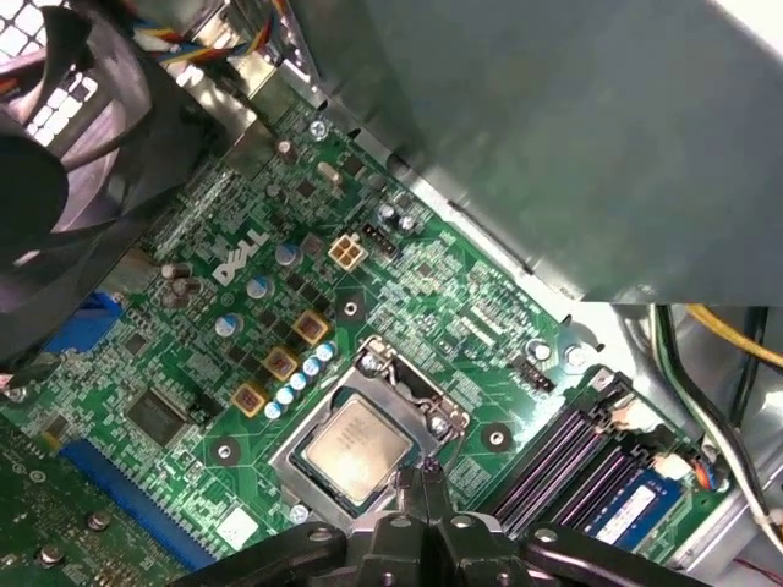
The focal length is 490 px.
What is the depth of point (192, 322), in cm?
19.2
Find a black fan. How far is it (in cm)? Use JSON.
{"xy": [148, 119], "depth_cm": 11.9}
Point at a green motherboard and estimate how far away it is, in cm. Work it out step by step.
Position in the image: (308, 256)
Edge pixels: (181, 527), (443, 221)
Size in pixels = sqrt((443 - 181)**2 + (527 - 221)**2) = 403 px
True size ~ 16.0 cm
Distance from the camera = focal length * true size / size in pixels = 490 * 16.0 / 403 = 19.5 cm
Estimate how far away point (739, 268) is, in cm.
8.2
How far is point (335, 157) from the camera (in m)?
0.190
